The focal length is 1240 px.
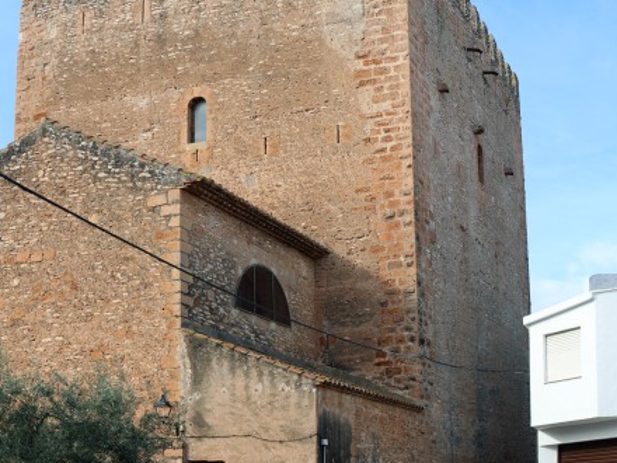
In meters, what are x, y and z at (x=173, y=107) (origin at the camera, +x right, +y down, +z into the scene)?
(-3.22, -2.96, 29.38)

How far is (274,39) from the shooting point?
28862mm

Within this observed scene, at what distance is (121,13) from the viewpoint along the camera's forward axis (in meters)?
30.3

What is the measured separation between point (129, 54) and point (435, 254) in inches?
349

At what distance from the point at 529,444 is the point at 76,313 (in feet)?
53.8

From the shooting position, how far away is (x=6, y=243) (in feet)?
73.5

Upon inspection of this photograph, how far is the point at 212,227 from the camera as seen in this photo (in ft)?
74.1

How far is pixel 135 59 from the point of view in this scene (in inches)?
1176

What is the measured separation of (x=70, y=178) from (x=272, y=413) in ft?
18.7

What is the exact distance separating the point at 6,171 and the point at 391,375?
9238 millimetres

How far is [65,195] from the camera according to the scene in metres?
22.2

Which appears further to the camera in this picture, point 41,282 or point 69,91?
point 69,91

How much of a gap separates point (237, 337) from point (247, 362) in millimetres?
1903

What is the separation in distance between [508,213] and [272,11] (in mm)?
10066

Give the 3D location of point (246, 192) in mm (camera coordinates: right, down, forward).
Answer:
(-1442, -892, 28552)

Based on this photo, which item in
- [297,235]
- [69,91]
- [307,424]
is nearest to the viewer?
[307,424]

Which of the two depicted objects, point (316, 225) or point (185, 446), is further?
point (316, 225)

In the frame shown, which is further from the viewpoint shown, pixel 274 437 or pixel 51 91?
pixel 51 91

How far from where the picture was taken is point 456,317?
96.6 ft

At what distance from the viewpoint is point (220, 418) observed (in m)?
20.7

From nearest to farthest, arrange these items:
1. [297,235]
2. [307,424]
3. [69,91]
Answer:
[307,424], [297,235], [69,91]

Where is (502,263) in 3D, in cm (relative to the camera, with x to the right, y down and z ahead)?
(527, 86, 3413)

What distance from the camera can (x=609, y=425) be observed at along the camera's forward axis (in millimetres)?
22321
